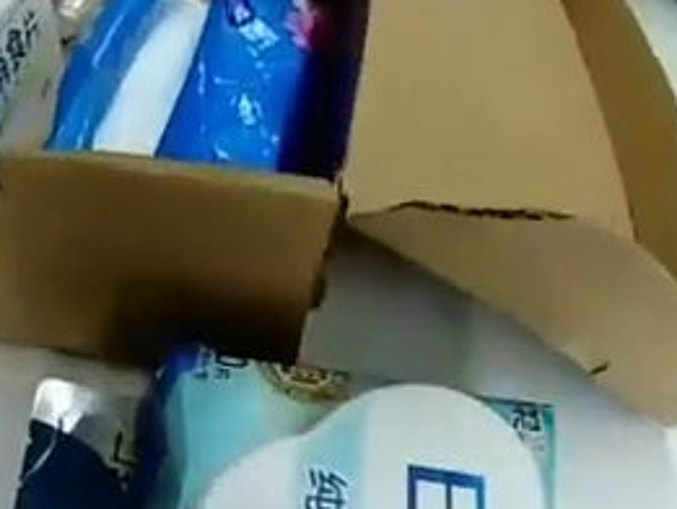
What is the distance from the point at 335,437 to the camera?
9.3 cm

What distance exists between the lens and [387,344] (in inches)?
6.93

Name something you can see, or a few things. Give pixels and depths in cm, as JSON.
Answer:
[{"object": "blue pack", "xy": [213, 58], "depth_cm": 14.7}, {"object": "brown cardboard shoe box", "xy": [265, 125], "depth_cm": 15.3}]

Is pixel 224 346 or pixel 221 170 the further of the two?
pixel 224 346

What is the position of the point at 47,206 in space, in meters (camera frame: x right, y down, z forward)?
(-0.054, -0.011, 0.092)

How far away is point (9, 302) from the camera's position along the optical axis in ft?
0.409

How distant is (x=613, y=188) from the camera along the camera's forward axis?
8.41 inches

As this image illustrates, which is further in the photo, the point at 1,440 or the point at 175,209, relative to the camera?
the point at 1,440

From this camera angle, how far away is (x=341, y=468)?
0.292 ft

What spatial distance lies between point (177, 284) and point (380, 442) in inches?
2.05

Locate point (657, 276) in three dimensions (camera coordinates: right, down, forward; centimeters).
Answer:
(5.1, 0.2, 7.7)

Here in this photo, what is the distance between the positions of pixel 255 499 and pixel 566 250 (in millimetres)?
63

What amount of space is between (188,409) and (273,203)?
3.9cm

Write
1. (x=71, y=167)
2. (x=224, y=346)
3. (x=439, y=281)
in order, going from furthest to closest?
(x=439, y=281) > (x=224, y=346) > (x=71, y=167)

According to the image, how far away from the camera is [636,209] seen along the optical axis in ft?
0.692

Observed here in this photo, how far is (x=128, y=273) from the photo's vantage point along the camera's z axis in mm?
109

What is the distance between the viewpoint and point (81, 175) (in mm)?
86
